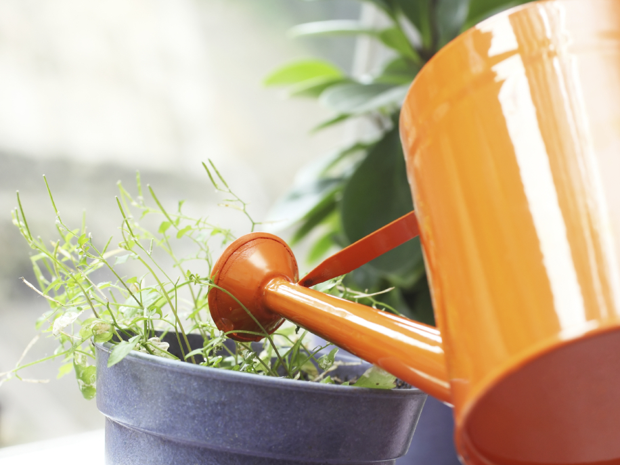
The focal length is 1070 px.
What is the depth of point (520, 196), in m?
0.289
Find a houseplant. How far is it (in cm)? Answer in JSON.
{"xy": [215, 452], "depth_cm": 36.1}
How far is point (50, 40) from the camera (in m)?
0.620
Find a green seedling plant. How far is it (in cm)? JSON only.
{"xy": [158, 294], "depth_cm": 41.1}
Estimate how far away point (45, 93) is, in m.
0.622
